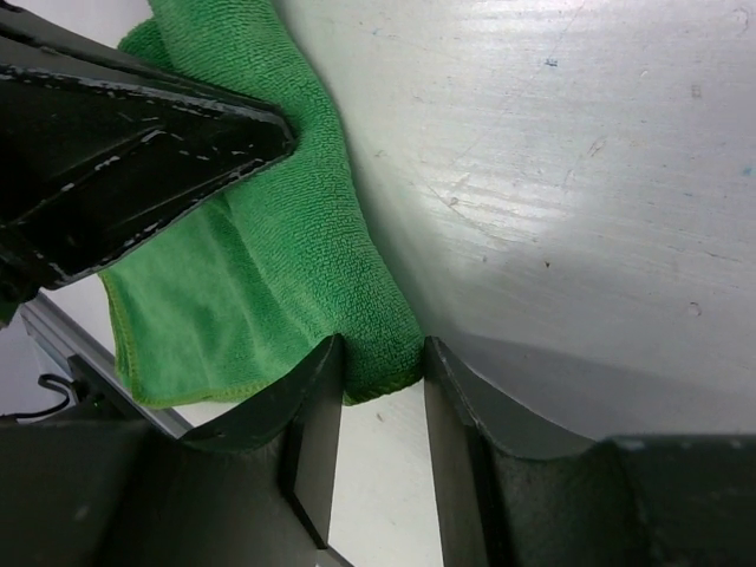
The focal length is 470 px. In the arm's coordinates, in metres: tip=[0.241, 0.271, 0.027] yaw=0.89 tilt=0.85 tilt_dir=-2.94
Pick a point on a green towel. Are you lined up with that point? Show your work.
Green towel: at (274, 268)
Going straight down, the gripper lands at: (383, 346)
Offset right in the image: about -0.038 m
Offset up in the image: about 0.020 m
Image right, in the arm's axes = (cos(yaw), sin(yaw)) = (cos(0.89), sin(0.89)) = (0.629, 0.777)
Image up, in the arm's axes = (-sin(yaw), cos(yaw)) = (-0.777, 0.629)
Move = offset right * image right + offset up * image up = -0.038 * (0.629, 0.777) + 0.020 * (-0.777, 0.629) = (-0.039, -0.017) m
Goal = tip + move = (0.241, 0.271) + (-0.039, -0.017) = (0.202, 0.254) m
Length of the move = sqrt((-0.039)^2 + (-0.017)^2) = 0.043 m
Lined up (within 0.02 m)? 0.043 >= 0.02, so no
